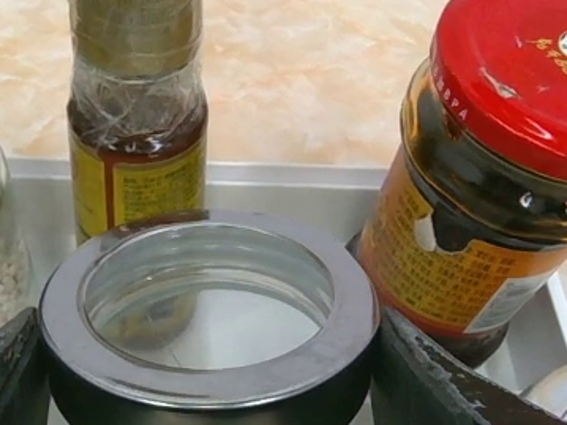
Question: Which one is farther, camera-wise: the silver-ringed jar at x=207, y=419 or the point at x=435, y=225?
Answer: point at x=435, y=225

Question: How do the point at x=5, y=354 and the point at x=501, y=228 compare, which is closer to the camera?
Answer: point at x=5, y=354

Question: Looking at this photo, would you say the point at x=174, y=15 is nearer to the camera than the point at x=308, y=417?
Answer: no

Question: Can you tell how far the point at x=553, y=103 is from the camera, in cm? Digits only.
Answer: 15.5

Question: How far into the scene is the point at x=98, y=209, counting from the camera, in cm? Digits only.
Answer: 18.7

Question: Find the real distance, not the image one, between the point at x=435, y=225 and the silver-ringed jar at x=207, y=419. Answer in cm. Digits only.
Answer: 10.1

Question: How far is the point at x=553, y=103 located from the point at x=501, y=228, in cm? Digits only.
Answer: 3.5

